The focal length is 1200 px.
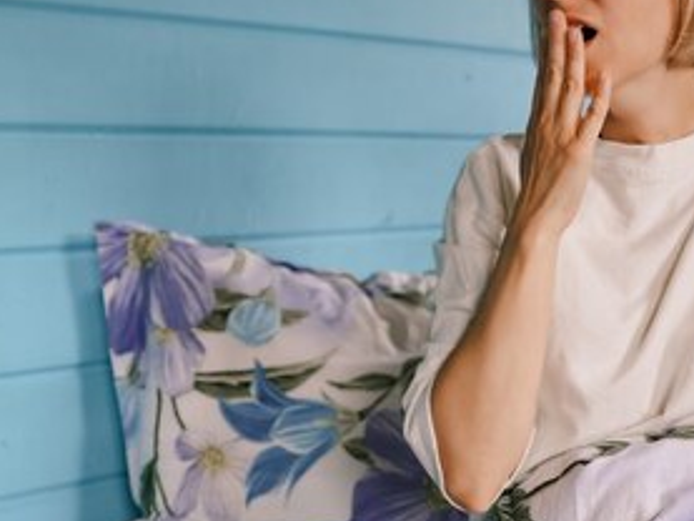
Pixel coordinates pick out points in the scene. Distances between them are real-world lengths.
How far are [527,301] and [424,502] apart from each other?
414 millimetres

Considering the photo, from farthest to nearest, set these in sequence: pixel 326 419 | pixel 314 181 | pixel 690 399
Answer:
pixel 314 181 > pixel 326 419 > pixel 690 399

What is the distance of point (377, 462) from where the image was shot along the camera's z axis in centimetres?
140

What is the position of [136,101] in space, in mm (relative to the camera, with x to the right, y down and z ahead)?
(-266, -203, 1585)

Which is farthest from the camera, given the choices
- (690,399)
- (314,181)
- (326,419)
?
(314,181)

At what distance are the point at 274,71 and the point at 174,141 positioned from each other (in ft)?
0.63

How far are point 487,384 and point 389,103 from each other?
895 mm

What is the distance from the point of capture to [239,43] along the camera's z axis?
1681 mm

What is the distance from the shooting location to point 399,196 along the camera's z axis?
6.13 feet

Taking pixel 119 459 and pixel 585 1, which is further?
pixel 119 459

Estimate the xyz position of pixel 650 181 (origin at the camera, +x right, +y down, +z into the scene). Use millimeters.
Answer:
(309, -81, 1204)

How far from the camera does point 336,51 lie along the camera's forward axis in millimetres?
1788

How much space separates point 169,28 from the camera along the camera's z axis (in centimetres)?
161

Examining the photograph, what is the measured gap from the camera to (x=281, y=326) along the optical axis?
58.5 inches

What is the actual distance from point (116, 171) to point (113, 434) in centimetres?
33

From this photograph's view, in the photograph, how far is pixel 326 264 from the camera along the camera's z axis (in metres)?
1.78

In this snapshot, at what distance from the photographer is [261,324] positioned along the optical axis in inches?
58.5

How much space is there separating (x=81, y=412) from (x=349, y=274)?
1.26 feet

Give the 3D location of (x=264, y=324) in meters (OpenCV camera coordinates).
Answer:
(-0.10, 0.08, 1.49)

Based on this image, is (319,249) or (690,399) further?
(319,249)

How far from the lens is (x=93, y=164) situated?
1.55 meters

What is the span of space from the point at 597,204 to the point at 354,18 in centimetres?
71

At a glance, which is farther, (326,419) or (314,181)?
(314,181)
